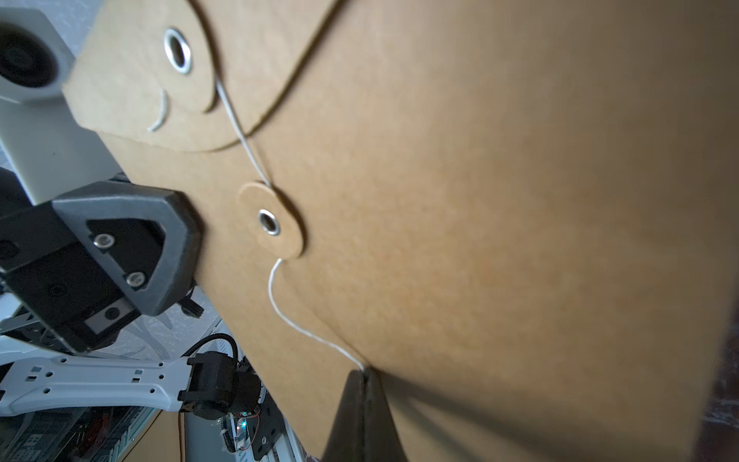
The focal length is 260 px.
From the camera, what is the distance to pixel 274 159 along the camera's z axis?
2.51 inches

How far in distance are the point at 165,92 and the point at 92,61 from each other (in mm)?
34

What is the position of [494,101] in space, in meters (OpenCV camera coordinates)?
(0.019, -0.018, 0.037)

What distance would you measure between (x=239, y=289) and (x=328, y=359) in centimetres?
4.8

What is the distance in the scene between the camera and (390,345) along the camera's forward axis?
7.7cm

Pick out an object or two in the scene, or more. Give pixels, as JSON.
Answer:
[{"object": "string", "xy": [270, 286]}]

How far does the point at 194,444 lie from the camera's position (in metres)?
0.554

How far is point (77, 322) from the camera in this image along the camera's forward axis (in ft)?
0.422

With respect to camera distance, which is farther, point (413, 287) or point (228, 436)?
point (228, 436)

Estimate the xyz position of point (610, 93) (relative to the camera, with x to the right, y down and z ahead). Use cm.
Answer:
(3.0, -1.5, 3.1)

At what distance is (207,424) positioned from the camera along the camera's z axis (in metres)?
0.558

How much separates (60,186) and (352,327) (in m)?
0.169

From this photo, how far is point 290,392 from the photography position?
0.139 metres

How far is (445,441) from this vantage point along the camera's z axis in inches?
3.42

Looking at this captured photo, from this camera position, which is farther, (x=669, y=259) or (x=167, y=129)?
(x=167, y=129)

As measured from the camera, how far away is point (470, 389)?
6.9 centimetres

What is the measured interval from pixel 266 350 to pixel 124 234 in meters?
0.085
